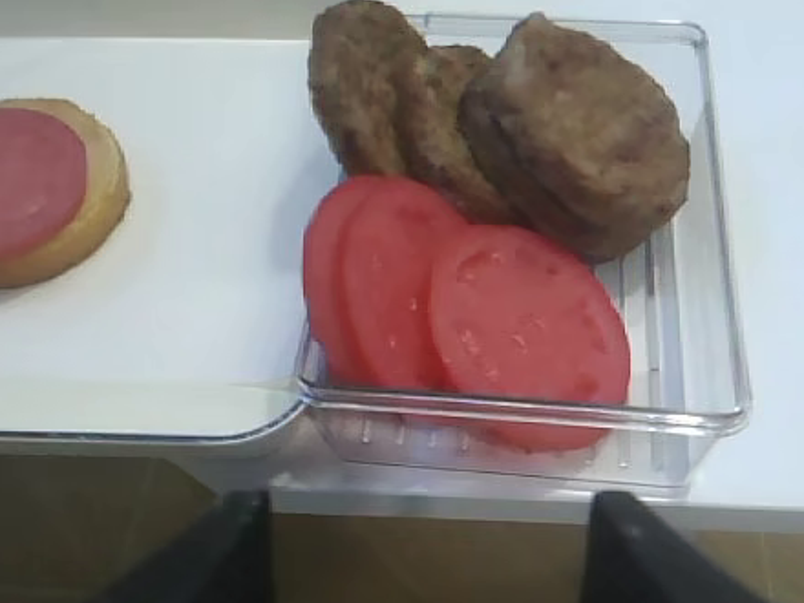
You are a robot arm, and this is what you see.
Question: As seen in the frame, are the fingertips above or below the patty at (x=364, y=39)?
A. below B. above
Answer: A.

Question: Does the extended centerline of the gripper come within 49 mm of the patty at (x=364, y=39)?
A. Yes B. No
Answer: B.

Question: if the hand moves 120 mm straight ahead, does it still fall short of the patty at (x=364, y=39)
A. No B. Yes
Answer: B.

